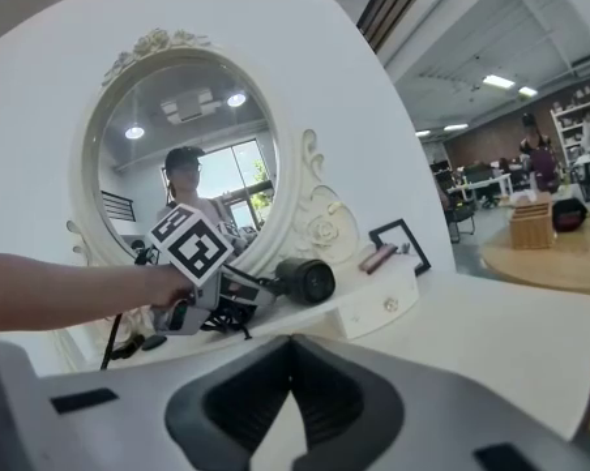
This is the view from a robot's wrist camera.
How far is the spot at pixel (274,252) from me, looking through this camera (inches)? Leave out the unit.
15.8
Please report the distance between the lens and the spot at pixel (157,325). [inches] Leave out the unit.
8.8
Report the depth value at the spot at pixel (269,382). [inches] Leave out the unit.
3.2
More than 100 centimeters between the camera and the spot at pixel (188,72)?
no
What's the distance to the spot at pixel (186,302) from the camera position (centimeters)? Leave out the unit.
23.0
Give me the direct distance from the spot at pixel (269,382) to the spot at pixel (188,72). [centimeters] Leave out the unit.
66.4
